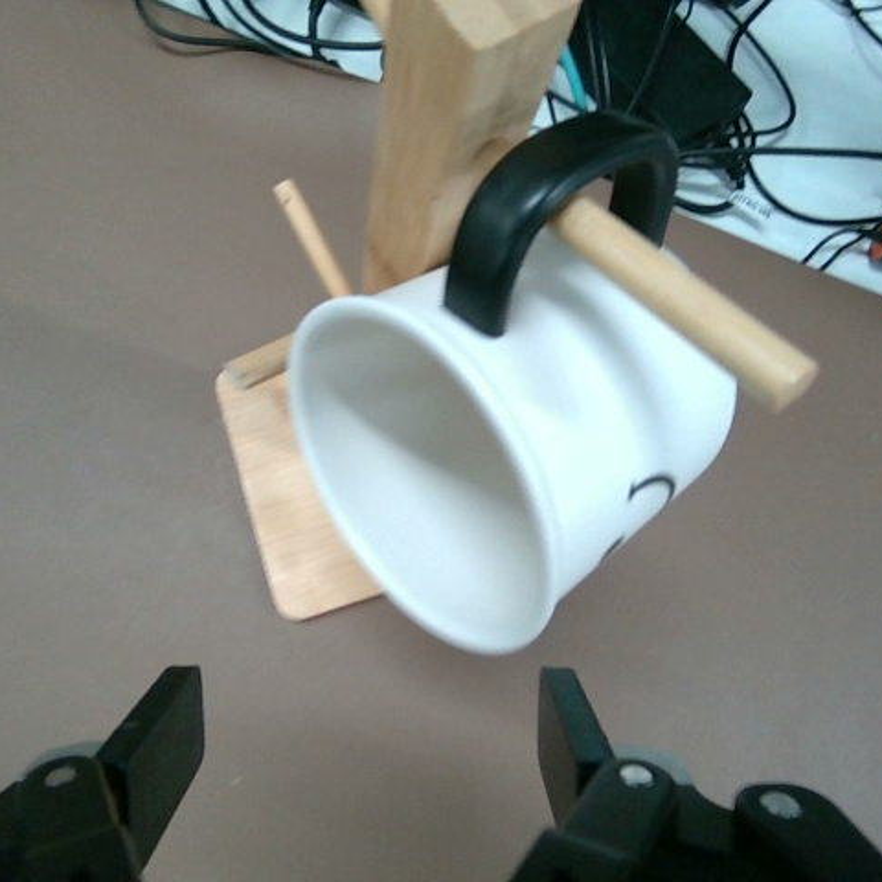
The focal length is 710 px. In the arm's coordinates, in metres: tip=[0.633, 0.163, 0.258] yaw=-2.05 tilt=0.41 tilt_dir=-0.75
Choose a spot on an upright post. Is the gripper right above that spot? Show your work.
Upright post: at (454, 111)
Where the gripper would land: (347, 691)
Gap right in the image ~ 0.013 m
Gap up in the image ~ 0.113 m
Image right, in the arm's axes = (cos(yaw), sin(yaw)) = (cos(-2.05), sin(-2.05)) = (-0.461, -0.887)
Image up, in the arm's axes = (-sin(yaw), cos(yaw)) = (0.887, -0.461)
Move = gap right * image right + gap up * image up = 0.013 * (-0.461, -0.887) + 0.113 * (0.887, -0.461) = (0.094, -0.064) m
New position = tip + move = (0.633, 0.163) + (0.094, -0.064) = (0.727, 0.099) m
Length of the move = sqrt(0.094**2 + (-0.064)**2) = 0.114 m
Lined up (within 0.02 m)? 0.114 >= 0.02, so no
